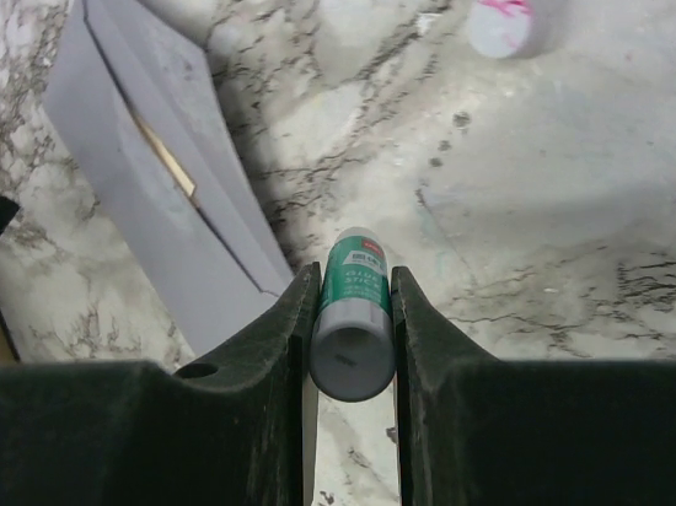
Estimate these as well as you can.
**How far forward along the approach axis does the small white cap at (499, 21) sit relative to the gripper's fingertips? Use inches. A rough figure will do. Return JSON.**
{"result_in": 2}

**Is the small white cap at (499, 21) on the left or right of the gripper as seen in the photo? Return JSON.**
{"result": "right"}

